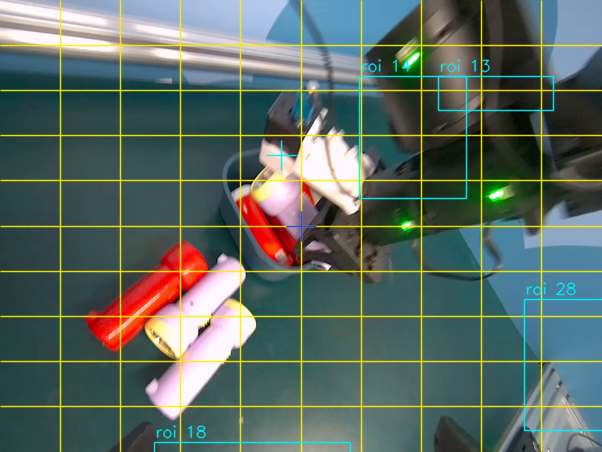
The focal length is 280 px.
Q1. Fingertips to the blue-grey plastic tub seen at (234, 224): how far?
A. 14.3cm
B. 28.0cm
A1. B

